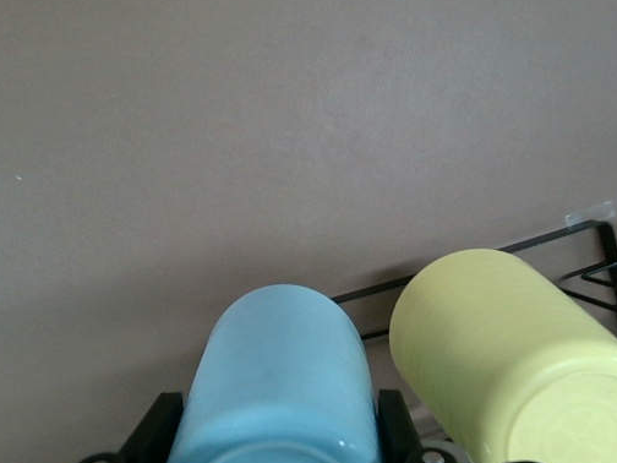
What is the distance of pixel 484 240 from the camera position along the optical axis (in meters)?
0.293

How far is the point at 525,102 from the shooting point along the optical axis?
287 millimetres

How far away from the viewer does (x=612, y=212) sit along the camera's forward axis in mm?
293

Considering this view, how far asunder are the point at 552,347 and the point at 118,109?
0.258 metres

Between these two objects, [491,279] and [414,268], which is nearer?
[491,279]

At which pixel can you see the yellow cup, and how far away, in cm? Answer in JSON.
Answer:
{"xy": [520, 374], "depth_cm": 13.2}

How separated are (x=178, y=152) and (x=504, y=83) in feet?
0.662

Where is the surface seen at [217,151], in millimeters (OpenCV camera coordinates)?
(-55, -48, 285)

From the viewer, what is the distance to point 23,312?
0.957 feet

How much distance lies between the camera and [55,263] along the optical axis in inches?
11.40

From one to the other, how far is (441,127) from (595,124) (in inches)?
3.78

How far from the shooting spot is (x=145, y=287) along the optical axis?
292mm

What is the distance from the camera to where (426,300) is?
183 millimetres

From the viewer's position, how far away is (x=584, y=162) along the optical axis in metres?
0.290

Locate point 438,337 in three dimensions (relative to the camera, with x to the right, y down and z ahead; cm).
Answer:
(4.6, 3.7, 16.6)

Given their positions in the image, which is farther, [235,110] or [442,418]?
[235,110]

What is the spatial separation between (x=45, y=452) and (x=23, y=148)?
19.1 centimetres

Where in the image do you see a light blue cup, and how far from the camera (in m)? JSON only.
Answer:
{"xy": [277, 404], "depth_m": 0.115}

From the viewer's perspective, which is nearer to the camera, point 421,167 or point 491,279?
point 491,279
